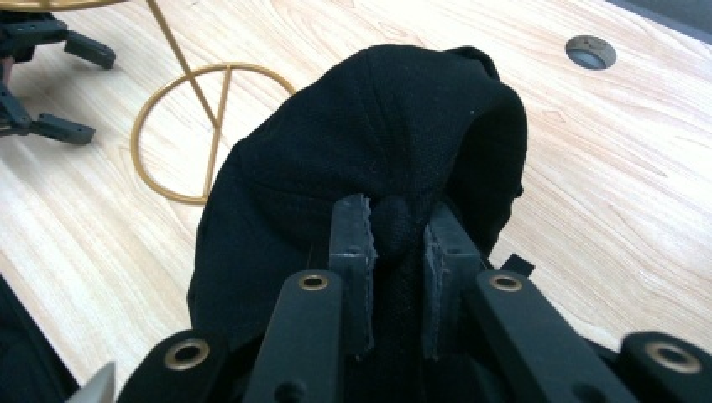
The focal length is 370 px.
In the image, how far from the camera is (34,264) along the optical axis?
28.1 centimetres

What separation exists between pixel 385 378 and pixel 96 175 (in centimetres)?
33.1

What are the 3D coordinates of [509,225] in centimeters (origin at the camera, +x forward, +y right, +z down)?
(28.9, 12.3, 1.9)

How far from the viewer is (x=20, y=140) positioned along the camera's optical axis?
0.33m

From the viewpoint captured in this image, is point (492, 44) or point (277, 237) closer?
point (277, 237)

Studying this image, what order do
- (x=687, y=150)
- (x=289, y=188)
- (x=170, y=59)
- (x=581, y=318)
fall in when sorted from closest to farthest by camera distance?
(x=289, y=188) < (x=581, y=318) < (x=687, y=150) < (x=170, y=59)

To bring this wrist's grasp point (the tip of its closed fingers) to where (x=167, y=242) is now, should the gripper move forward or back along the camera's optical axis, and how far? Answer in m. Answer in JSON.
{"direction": "forward", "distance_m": 0.175}

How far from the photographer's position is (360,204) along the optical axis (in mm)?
100

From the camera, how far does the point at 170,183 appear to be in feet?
1.02

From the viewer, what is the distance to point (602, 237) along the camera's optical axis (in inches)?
11.16

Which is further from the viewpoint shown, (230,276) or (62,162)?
(62,162)

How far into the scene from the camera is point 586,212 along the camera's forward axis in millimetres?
293

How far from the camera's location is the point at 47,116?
29.9 cm

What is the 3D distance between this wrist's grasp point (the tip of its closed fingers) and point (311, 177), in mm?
28

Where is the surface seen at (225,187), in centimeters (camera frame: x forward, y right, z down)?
(14.6, -5.1, -0.6)

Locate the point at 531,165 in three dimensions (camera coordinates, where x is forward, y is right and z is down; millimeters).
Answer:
(314, 153, -32)

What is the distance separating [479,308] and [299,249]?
0.07 meters

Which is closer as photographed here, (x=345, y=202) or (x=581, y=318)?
(x=345, y=202)

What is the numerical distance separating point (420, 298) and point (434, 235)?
1.6 cm

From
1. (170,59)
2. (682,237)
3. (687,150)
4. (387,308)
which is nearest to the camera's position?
(387,308)

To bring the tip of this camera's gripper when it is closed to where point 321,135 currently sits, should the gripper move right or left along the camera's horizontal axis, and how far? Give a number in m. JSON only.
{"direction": "left", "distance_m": 0.019}

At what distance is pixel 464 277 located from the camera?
3.06 inches

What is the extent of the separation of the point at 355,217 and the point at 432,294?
0.03 m

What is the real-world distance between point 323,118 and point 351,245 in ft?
0.16

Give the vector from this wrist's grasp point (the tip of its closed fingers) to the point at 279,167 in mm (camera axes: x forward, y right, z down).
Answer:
(7, -34, -20)

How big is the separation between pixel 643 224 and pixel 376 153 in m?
0.29

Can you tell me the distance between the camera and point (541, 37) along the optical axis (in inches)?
15.07
